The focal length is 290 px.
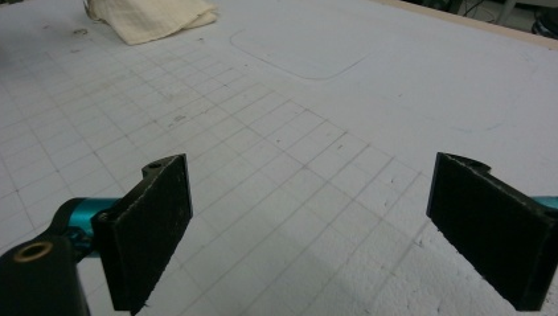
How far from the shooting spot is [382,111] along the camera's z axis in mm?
232

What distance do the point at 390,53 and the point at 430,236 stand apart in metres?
0.214

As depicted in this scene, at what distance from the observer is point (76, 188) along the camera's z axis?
0.596 feet

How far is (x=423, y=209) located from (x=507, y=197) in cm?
10.6

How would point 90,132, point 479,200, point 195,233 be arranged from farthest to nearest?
point 90,132 > point 195,233 > point 479,200

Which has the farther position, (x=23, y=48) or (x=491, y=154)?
(x=23, y=48)

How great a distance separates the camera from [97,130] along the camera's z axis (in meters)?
0.221

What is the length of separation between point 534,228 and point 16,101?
34.8cm

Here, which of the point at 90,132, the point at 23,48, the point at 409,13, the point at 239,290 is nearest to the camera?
the point at 239,290

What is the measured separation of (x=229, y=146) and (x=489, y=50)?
0.971ft

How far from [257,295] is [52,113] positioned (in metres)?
0.230

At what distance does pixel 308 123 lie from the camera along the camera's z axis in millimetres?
223

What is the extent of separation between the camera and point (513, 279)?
2.62 inches

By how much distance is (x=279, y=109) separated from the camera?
236 mm

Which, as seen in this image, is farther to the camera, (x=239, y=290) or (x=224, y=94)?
(x=224, y=94)

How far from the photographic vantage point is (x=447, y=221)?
0.296ft

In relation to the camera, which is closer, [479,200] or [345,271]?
[479,200]

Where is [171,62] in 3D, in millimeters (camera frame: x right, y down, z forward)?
(-110, -97, 292)

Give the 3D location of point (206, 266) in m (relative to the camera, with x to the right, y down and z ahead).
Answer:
(-0.036, 0.055, 0.145)

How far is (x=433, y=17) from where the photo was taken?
36.6cm

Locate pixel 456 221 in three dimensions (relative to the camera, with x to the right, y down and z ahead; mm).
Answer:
(53, 19, 86)

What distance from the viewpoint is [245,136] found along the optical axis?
21.2cm

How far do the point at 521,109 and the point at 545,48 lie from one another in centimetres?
13.5
